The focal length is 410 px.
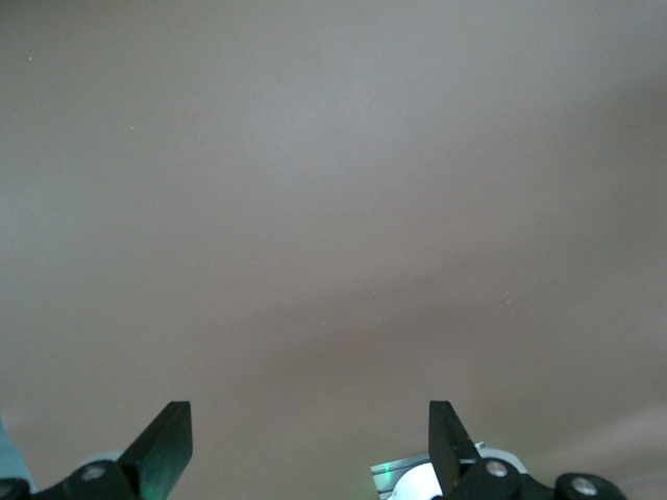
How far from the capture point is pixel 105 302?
0.65 m

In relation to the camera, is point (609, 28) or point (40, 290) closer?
point (609, 28)

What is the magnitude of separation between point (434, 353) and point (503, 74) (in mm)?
426

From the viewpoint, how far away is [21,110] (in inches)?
23.48

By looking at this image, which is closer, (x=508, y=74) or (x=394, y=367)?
(x=508, y=74)

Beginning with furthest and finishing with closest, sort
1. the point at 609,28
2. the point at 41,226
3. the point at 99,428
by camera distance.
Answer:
the point at 99,428, the point at 41,226, the point at 609,28

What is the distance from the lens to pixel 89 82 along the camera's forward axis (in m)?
0.58

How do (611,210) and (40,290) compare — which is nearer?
(611,210)

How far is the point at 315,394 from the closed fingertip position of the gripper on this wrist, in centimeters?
52.6

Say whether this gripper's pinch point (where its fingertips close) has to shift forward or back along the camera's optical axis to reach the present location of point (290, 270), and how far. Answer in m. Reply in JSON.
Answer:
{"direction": "forward", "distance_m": 0.461}

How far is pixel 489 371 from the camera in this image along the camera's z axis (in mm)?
644

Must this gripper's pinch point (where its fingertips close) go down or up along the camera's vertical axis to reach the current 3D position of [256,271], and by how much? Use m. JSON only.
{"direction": "up", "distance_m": 0.036}

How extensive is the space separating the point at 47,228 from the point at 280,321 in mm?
394

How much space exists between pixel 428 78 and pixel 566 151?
0.740 feet

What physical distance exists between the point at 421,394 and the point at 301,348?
0.21 metres

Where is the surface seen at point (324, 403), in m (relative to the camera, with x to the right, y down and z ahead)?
(-0.020, 0.246, 0.665)

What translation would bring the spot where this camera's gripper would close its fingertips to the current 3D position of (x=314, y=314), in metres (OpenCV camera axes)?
(-0.025, 0.031, 0.473)

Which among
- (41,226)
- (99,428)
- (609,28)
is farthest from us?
(99,428)

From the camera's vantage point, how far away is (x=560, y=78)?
0.56 meters

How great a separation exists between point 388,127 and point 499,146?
0.16 metres

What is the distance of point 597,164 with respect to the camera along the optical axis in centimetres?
58.1

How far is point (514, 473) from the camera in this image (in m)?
0.10

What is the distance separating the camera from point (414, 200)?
1.967 ft

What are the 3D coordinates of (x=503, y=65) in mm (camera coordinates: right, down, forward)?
(234, -266, 561)

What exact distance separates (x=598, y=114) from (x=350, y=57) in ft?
1.18

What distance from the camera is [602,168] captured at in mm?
582

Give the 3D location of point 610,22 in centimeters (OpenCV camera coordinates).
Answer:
(37.3, -31.7, 54.7)
